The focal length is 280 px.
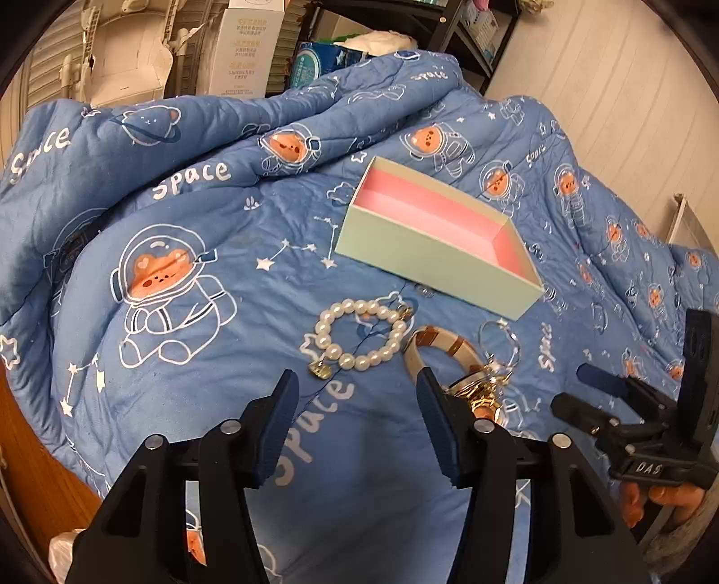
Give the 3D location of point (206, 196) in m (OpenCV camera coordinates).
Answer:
(-0.127, -0.088, 0.192)

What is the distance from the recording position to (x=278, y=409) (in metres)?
0.086

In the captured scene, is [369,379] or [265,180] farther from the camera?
[265,180]

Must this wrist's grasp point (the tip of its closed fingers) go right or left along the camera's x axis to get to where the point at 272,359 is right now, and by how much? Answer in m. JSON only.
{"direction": "left", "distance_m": 0.049}

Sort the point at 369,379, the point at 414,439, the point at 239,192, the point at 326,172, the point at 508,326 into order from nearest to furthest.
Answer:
the point at 414,439, the point at 369,379, the point at 239,192, the point at 508,326, the point at 326,172

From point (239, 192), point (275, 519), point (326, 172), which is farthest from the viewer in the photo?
point (326, 172)

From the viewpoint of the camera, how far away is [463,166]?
14.06 inches

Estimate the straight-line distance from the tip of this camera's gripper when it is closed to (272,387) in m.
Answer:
0.047

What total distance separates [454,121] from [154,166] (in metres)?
0.385

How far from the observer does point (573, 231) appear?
17.32 inches

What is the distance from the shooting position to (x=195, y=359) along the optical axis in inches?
4.96

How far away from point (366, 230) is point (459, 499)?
201 mm

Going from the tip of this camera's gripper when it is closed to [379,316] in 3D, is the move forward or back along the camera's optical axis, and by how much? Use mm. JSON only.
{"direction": "forward", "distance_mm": 70}

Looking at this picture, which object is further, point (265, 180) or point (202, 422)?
point (265, 180)

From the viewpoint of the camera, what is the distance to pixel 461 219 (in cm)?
33.9

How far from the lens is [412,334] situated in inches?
7.28

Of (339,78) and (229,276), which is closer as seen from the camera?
(229,276)

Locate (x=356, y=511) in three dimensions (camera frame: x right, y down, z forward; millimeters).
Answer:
(-1, 100, 104)

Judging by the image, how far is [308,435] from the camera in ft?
0.413

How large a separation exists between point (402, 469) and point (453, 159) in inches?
15.32

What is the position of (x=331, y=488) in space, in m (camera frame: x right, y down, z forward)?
(-0.013, 0.089, 0.109)

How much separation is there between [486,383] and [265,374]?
0.140 m

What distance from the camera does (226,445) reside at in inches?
2.46

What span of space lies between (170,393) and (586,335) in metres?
0.461

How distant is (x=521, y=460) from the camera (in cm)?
6.0

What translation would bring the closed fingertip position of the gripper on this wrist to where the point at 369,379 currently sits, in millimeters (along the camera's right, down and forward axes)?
(7, 13, 34)

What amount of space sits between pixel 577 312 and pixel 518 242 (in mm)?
171
